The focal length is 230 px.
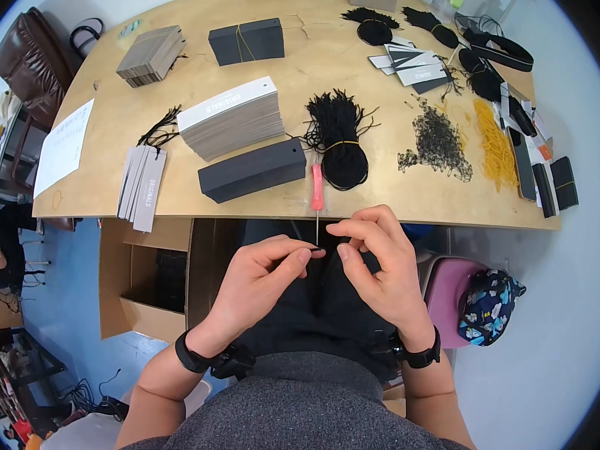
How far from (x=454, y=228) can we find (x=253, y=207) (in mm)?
1017

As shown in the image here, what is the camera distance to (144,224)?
0.294 m

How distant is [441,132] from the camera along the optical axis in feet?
1.064

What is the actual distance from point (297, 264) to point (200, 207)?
0.176 metres

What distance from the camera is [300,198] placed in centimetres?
30.9

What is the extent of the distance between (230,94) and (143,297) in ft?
2.896

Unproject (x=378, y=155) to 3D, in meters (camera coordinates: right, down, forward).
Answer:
(0.117, -0.102, 0.317)

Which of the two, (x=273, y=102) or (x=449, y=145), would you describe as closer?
(x=273, y=102)

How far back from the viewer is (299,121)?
0.326 metres

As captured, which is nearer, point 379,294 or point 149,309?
point 379,294

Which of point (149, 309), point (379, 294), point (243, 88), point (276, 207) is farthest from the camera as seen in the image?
point (149, 309)

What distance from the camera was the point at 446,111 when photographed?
33.6 centimetres

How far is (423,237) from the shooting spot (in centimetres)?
90.5

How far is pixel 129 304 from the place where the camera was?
0.600 meters

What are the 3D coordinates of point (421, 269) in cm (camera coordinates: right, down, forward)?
(37.4, 13.3, 62.5)

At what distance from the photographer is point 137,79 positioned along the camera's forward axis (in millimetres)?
314

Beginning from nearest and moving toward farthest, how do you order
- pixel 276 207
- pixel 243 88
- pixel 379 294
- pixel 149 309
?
1. pixel 379 294
2. pixel 243 88
3. pixel 276 207
4. pixel 149 309

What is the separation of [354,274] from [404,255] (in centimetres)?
5.1

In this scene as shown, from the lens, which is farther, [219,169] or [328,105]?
[328,105]

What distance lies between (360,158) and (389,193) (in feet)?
0.210

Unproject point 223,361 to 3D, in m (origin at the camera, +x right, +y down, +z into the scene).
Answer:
(-0.094, 0.171, 0.241)

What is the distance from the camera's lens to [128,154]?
0.992 ft

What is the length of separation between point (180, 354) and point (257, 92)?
32.3 cm
